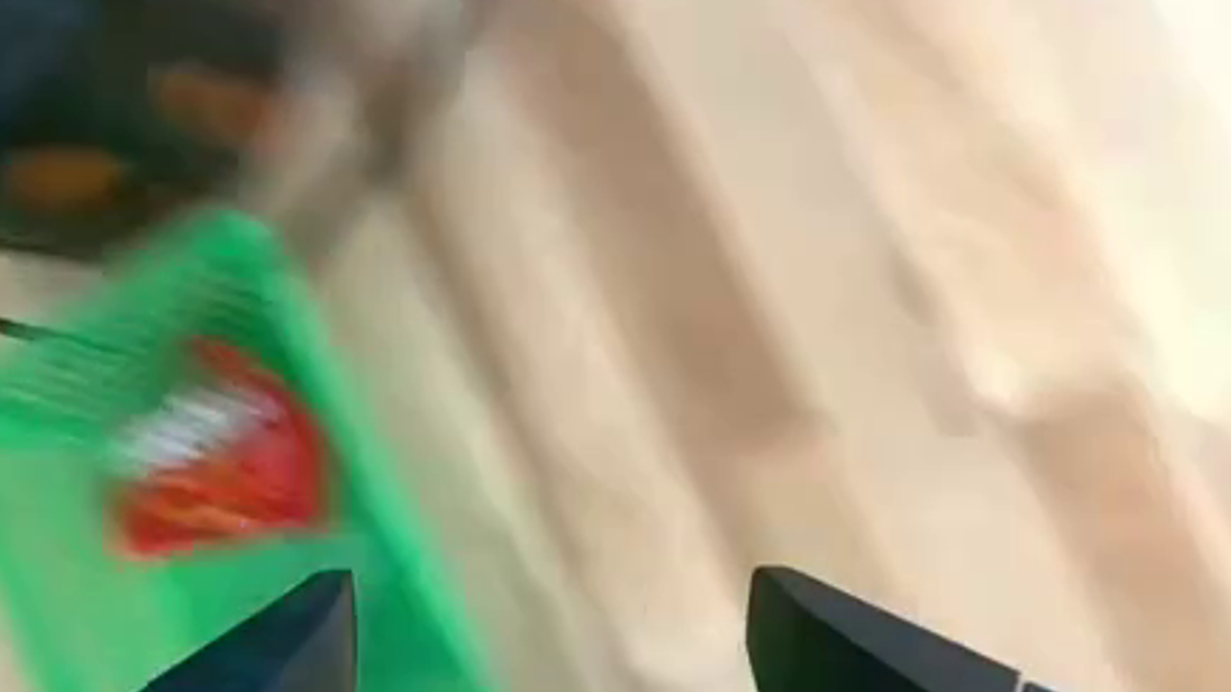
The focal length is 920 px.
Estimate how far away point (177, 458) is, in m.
0.28
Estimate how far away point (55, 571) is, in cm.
26.8
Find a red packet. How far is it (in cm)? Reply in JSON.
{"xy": [222, 466], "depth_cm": 27.8}
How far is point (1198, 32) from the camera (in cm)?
25.2
